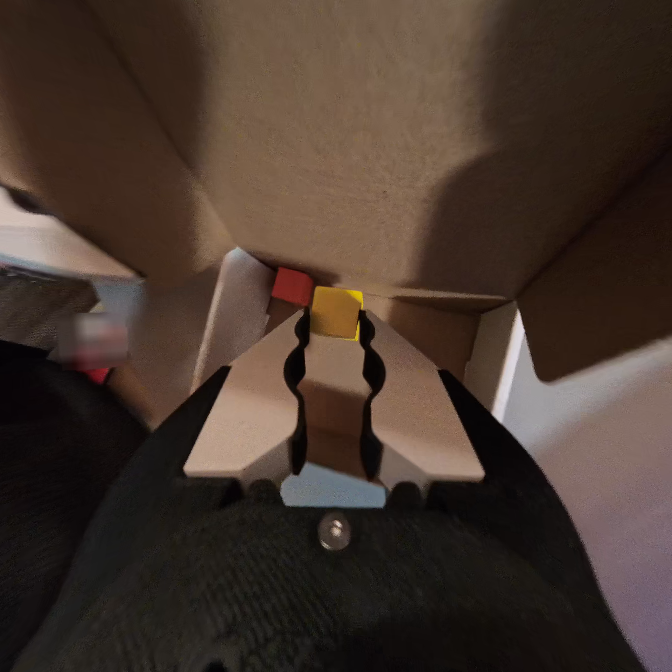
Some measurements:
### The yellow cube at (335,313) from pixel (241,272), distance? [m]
About 0.068 meters.

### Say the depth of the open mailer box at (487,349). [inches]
About 6.1 inches.

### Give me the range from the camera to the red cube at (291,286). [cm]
About 18.2 centimeters.

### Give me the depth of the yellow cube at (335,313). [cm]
About 13.9 centimeters.

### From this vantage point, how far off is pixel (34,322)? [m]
About 1.104 meters.

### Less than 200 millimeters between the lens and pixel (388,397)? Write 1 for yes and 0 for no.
1

